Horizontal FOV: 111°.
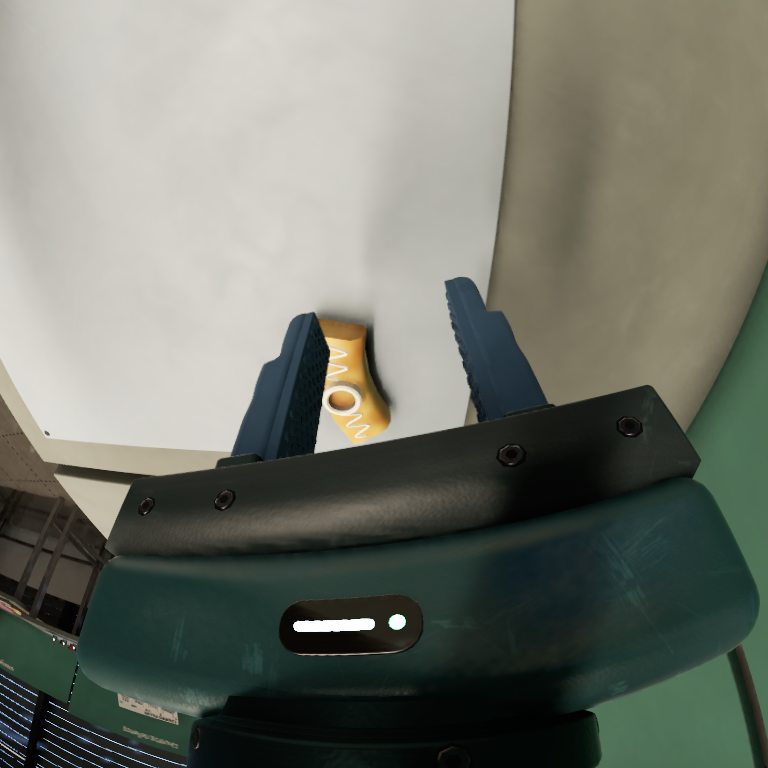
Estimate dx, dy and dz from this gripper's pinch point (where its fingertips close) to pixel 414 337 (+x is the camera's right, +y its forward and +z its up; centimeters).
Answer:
(1.7, 7.4, 0.1)

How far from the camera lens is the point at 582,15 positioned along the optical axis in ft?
0.378

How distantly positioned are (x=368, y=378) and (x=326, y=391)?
2.7 centimetres

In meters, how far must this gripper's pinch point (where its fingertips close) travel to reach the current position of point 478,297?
0.040

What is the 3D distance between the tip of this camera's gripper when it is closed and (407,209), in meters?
0.066

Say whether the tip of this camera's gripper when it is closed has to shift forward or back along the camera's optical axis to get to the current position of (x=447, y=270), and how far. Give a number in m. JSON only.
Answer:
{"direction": "forward", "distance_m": 0.049}

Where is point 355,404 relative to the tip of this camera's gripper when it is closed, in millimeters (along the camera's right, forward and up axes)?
(-16, 73, -37)

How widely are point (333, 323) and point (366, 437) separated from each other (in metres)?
0.077

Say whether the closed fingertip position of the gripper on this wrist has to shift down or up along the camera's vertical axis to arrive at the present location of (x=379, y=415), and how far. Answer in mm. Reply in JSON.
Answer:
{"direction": "down", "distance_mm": 45}

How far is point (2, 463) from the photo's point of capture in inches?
68.64

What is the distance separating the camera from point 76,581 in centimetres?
210.3

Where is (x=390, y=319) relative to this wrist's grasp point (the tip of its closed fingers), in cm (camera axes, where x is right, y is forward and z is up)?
(0.3, 6.7, 1.0)

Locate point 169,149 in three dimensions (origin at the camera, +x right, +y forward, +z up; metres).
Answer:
(-0.105, 0.152, 0.115)

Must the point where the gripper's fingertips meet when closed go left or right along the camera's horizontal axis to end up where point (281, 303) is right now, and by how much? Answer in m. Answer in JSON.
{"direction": "left", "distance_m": 0.056}

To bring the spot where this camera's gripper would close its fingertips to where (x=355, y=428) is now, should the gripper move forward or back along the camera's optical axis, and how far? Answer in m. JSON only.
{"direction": "forward", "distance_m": 0.091}

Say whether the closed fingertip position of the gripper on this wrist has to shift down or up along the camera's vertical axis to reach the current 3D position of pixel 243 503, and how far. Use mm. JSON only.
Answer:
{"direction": "down", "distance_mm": 47}

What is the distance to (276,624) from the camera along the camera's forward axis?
0.045 m

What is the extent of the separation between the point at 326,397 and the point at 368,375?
29mm

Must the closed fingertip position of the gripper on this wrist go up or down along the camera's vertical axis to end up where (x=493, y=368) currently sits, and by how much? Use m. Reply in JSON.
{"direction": "down", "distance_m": 0.022}

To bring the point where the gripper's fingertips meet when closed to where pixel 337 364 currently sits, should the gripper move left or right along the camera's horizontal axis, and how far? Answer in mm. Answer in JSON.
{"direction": "left", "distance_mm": 25}
